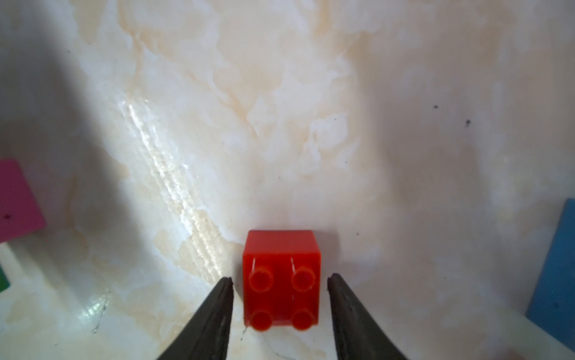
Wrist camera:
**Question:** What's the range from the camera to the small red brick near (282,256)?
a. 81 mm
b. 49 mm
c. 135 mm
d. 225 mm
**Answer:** a

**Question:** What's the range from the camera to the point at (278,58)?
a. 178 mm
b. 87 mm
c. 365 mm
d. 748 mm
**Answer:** b

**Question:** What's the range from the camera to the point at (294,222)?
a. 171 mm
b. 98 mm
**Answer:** b

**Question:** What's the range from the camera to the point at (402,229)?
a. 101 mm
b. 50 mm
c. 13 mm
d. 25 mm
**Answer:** a

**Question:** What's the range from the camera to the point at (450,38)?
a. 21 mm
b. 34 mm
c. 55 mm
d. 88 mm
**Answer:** d

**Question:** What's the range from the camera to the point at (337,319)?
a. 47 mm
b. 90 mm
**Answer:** b

